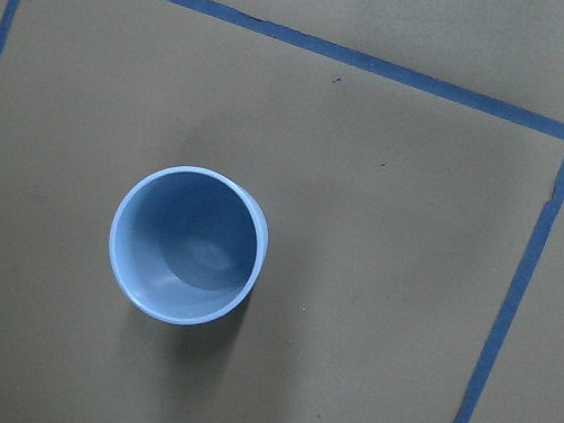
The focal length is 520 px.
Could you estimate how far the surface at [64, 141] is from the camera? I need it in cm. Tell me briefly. The range from the camera to the surface at [64, 141] is 36.8 cm.
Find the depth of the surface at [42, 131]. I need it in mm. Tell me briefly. Measured from the camera, the surface at [42, 131] is 369 mm away.
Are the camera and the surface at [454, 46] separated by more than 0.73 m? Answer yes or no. no
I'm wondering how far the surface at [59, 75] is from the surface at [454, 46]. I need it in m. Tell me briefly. The surface at [454, 46] and the surface at [59, 75] are 0.275 m apart.
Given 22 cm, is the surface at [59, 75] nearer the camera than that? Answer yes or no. no
